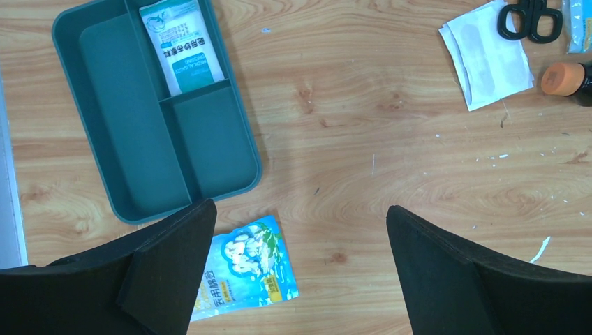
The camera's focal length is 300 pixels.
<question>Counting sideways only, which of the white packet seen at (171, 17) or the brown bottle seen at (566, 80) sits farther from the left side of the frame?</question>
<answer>the brown bottle</answer>
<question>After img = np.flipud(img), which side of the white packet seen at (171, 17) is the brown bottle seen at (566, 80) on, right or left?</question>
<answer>right</answer>
